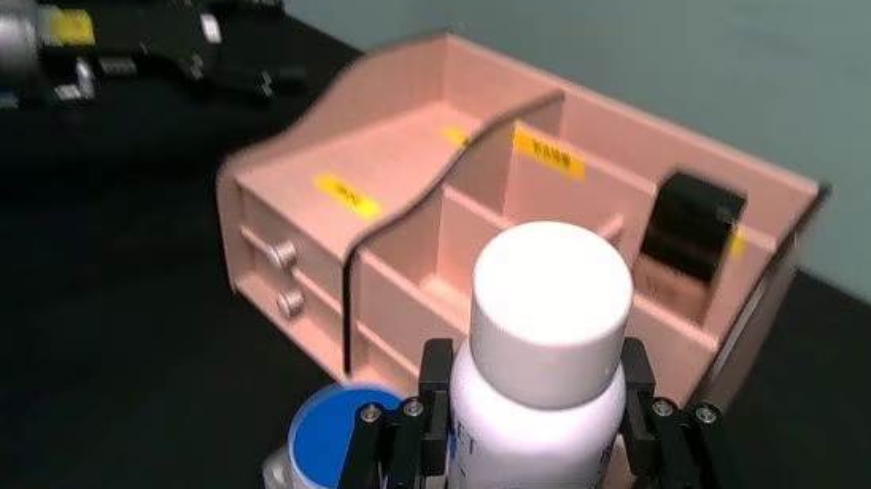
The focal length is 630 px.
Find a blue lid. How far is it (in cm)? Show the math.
Position in the image: (323, 424)
Endpoints: (300, 472), (362, 389)
Span in pixels = sqrt((362 - 300)^2 + (472 - 389)^2) = 104 px
Actual span: about 4.2 cm
Depth = focal length * actual span / span in pixels = 630 * 4.2 / 104 = 25.4 cm
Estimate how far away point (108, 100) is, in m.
0.585
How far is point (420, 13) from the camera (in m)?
0.709
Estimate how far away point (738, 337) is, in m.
0.252
